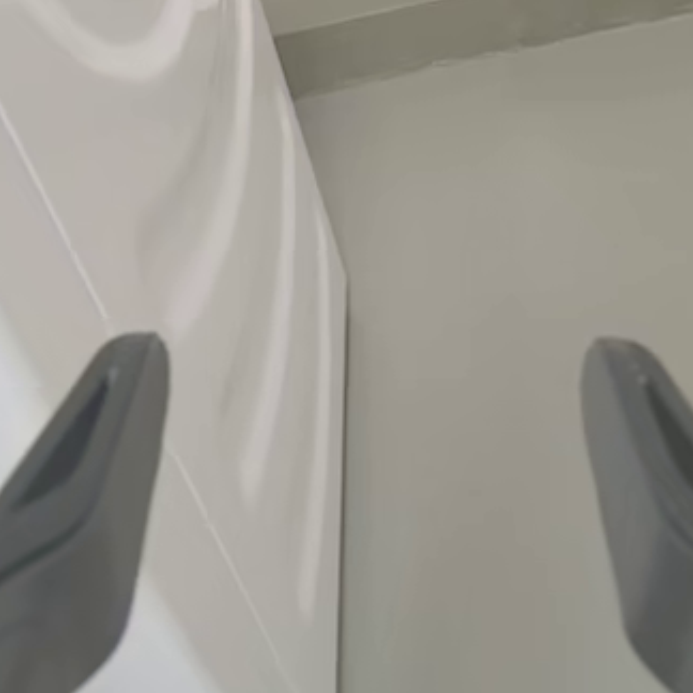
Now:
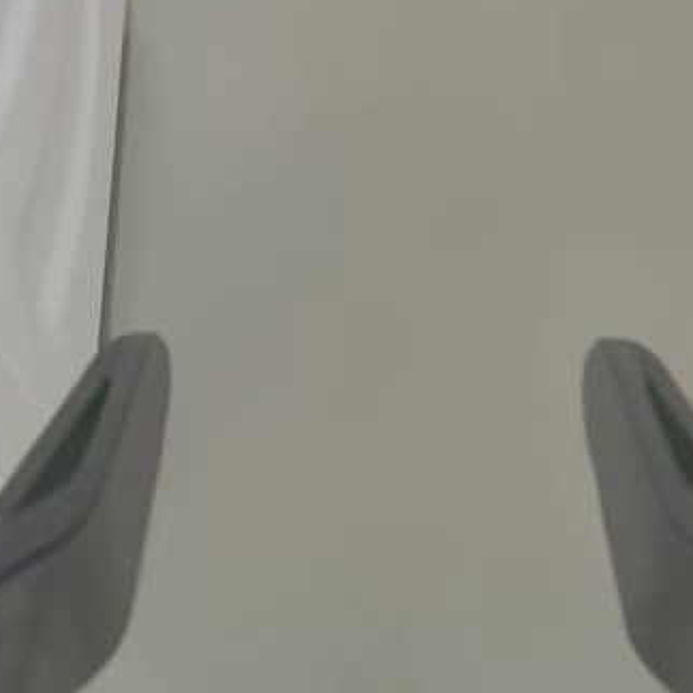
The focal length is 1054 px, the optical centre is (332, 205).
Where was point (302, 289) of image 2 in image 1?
[528, 576]
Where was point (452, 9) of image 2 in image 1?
[652, 292]
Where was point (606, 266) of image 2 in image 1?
out of view
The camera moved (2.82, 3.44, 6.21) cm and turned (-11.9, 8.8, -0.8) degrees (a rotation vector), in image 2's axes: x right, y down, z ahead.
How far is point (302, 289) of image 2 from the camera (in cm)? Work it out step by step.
Same point in image 1: (528, 576)
Lens distortion: small
With the camera's turn undone = (528, 576) rotated by (11.9, -8.8, 0.8) degrees = (355, 341)
Parallax in x = 355 - 302 = 53 px
Pixels from centre = 355 - 332 = 23 px
Depth = (focal length * move right - pixels from centre * move ahead) / parallax = (1054 * 2.82 - 23 * 6.21) / 53 = (2972.28 - 142.83) / 53 = 2829.45 / 53 = 53.4 cm
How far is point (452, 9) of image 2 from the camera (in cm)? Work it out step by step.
Same point in image 1: (652, 292)
Lens distortion: small
With the camera's turn undone = (652, 292) rotated by (11.9, -8.8, 0.8) degrees = (483, 76)
Parallax in y = 76 - 9 = 67 px
Pixels from centre = 76 - 205 = -129 px
Depth = (focal length * move down - pixels from centre * move ahead) / parallax = (1054 * 3.44 - (-129) * 6.21) / 67 = (3625.76 - (-801.09)) / 67 = 4426.85 / 67 = 66.1 cm
